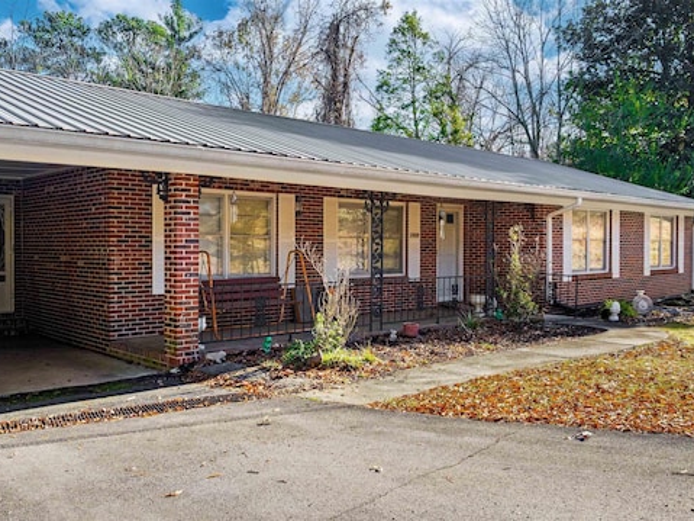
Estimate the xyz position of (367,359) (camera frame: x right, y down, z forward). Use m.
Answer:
(0.25, 1.23, 8.43)

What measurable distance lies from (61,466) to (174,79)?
23704mm

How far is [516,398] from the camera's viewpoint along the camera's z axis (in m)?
6.71

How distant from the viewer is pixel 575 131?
29816 millimetres

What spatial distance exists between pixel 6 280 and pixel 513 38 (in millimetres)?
27353

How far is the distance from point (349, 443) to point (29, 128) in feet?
12.5

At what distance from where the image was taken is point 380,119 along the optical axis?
98.9 ft

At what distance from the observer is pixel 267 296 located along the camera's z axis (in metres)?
10.8

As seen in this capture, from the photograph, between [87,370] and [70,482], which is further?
[87,370]

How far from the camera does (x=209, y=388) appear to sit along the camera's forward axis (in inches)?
277

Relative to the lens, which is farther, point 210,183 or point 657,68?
point 657,68

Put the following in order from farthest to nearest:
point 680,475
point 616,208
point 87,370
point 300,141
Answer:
point 616,208 > point 300,141 > point 87,370 > point 680,475

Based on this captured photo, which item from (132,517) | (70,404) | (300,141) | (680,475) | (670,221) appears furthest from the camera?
(670,221)

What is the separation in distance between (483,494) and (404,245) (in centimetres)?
921

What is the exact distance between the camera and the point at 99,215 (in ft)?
30.0

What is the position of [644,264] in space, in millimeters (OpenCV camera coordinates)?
(7188, 105, 16648)

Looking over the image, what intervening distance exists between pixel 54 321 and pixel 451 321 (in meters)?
6.72

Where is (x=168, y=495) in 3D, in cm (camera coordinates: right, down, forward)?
(-108, 142, 403)

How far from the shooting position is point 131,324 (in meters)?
9.19

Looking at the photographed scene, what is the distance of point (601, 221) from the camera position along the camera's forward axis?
607 inches

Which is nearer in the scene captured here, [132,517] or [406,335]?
[132,517]

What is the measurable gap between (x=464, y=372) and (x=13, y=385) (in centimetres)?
509
